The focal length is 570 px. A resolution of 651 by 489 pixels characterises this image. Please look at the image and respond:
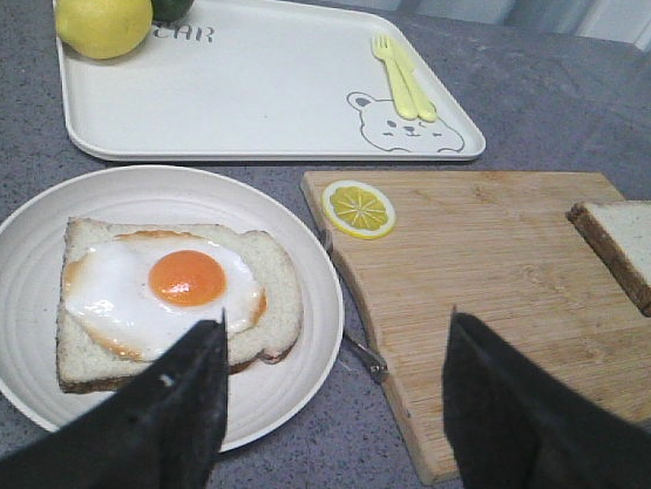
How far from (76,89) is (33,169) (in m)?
0.095

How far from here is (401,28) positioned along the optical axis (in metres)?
0.727

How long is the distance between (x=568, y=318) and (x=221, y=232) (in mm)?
254

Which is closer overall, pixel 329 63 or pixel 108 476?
pixel 108 476

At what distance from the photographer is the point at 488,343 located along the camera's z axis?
0.099 m

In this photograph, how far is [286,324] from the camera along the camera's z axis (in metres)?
0.341

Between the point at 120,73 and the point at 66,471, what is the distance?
468 mm

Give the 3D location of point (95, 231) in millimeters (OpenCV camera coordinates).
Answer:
(-134, -8, 338)

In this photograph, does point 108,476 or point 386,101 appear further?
point 386,101

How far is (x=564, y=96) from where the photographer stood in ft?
2.392

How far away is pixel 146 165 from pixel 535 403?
1.122 feet

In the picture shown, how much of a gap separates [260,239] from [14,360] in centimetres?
15.2

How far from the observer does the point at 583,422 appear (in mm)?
77

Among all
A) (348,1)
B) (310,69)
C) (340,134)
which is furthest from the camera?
(348,1)

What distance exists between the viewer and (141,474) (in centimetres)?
7.7

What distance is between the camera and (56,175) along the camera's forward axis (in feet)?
1.280

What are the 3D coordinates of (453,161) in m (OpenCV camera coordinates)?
(0.122, -0.079, 0.542)

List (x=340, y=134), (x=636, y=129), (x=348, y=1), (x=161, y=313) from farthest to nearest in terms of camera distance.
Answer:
1. (x=348, y=1)
2. (x=636, y=129)
3. (x=340, y=134)
4. (x=161, y=313)

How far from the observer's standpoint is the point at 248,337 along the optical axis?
0.327 metres

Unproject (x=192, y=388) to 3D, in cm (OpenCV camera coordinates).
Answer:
(-2.1, 2.3, 9.2)

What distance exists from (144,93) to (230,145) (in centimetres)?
8.8

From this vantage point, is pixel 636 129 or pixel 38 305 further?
pixel 636 129

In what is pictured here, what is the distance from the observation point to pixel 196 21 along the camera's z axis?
0.577 metres
